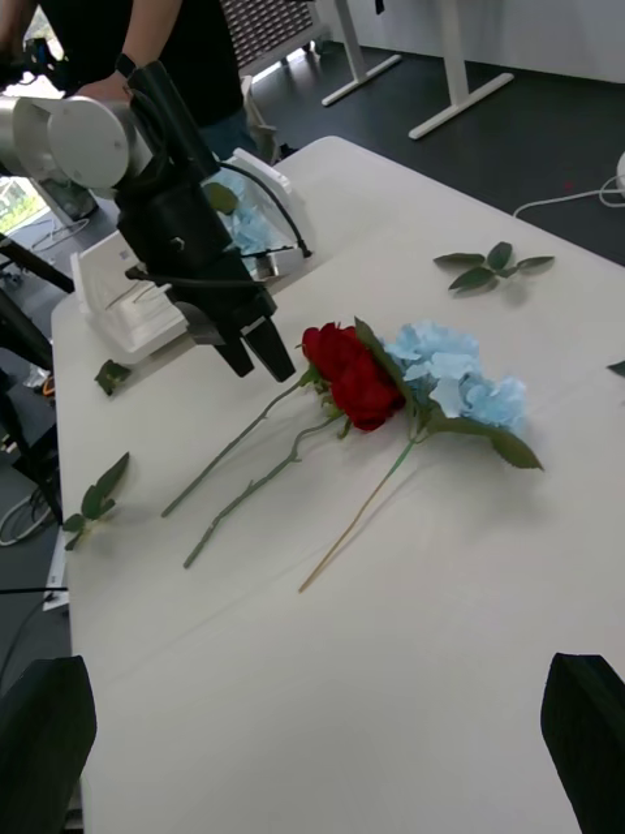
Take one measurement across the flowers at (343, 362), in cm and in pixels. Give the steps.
Physical span ≈ 13.2 cm
Opposite edges: (321, 328), (384, 423)
Apparent span = √((384 − 321)² + (423 − 328)²) = 114 px
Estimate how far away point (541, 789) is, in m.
0.324
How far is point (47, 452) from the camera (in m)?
1.932
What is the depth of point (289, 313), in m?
0.745
